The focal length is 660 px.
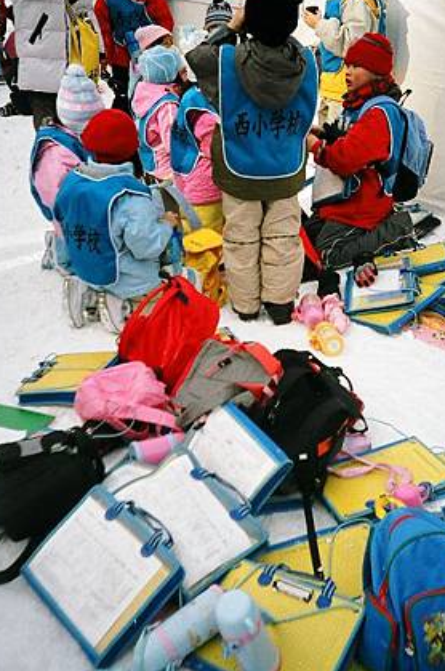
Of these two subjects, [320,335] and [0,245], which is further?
[0,245]

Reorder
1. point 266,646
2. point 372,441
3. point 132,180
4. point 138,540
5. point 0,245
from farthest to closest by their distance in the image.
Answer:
point 0,245 > point 132,180 > point 372,441 > point 138,540 > point 266,646

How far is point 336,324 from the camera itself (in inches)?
138

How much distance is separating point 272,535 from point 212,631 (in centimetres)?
49

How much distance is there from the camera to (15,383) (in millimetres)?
3231

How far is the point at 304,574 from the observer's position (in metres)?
2.05

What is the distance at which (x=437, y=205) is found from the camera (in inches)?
190

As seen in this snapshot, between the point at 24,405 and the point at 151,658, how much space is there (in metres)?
1.51

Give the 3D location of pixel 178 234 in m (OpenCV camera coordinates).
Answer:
(-0.24, -0.54, 3.52)

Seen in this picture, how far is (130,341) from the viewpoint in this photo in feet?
9.90

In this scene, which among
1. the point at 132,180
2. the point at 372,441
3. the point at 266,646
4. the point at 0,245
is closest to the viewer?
the point at 266,646

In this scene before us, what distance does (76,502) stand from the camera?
233 centimetres

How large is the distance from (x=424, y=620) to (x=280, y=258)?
2232mm

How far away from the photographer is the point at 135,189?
10.4 ft

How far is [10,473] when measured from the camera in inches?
92.7

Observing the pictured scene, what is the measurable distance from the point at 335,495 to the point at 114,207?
5.53 feet

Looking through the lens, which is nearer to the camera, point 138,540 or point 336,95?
point 138,540

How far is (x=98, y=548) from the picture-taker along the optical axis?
6.85ft

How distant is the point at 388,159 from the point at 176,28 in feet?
14.7

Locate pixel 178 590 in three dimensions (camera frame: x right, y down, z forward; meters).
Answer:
(-0.13, 0.77, 2.02)

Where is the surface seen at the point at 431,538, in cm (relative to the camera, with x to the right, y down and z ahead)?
(59, 57, 184)

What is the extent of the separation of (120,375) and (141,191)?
0.96 m
